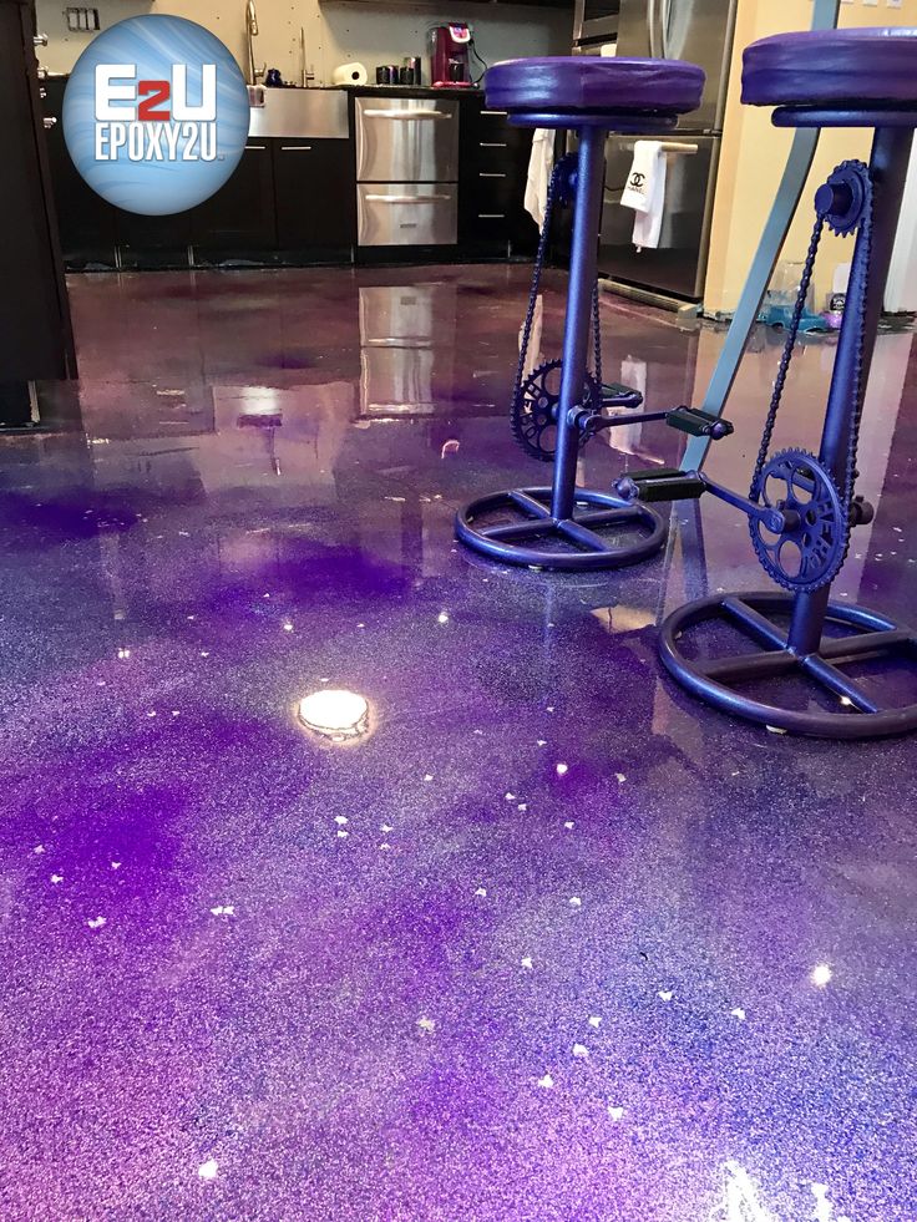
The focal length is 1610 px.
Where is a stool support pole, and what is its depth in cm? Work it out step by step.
Position in the image: (577, 310)
Endpoints: (558, 516), (596, 127)
Apparent size = √((596 - 558)² + (516 - 127)²) = 391 px
True size ≈ 69.9 cm
Depth = focal length × true size / apparent size = 1610 × 69.9 / 391 = 287.8 cm
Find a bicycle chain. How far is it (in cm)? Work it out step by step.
Position in the image: (857, 381)
Endpoints: (798, 587), (850, 161)
Apparent size = √((850 - 798)² + (587 - 161)²) = 429 px
True size ≈ 62.2 cm
Depth = focal length × true size / apparent size = 1610 × 62.2 / 429 = 233.4 cm
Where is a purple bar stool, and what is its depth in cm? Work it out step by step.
Position in the image: (591, 120)
Endpoints: (557, 568), (598, 60)
Apparent size = √((598 - 557)² + (568 - 60)²) = 510 px
True size ≈ 90.6 cm
Depth = focal length × true size / apparent size = 1610 × 90.6 / 510 = 286.0 cm
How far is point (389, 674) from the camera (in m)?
2.580
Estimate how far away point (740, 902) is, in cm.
213.8
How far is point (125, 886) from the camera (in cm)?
213.9
